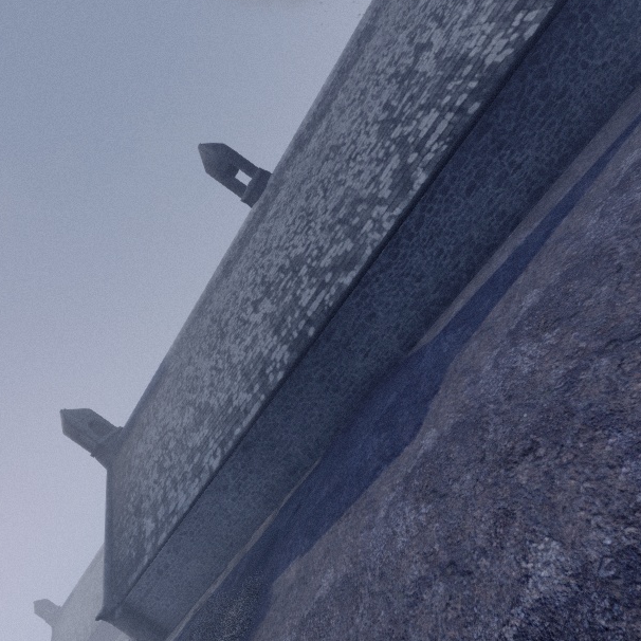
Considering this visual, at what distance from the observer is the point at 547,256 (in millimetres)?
6933

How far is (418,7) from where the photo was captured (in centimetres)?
1215

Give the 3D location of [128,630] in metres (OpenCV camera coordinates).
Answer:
(-9.25, 14.96, 16.34)

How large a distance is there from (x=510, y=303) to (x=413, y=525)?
474 centimetres

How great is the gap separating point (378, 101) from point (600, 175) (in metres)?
8.15

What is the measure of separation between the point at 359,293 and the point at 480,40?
26.0ft

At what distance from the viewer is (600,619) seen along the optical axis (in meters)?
2.52

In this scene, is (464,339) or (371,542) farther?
(464,339)

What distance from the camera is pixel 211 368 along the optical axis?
15795mm

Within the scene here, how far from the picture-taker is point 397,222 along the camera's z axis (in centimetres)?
1003

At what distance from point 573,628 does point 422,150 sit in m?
10.6

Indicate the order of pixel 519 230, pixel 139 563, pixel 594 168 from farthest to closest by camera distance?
pixel 139 563 > pixel 519 230 > pixel 594 168

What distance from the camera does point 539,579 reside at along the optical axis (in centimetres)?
308

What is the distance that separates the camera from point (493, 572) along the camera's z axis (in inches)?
139

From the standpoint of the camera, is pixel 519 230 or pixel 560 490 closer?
pixel 560 490

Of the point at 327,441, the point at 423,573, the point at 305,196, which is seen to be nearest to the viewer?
the point at 423,573

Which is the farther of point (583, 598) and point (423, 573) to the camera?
point (423, 573)

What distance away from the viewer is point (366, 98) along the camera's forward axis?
42.7 feet

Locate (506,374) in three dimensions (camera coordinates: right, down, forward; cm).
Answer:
(308, 90, 557)

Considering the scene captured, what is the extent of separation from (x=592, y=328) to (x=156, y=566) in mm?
19196

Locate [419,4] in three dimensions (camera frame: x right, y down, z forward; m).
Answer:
(3.55, -11.32, 12.16)

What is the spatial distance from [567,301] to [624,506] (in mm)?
3419

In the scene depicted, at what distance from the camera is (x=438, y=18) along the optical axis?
36.6ft
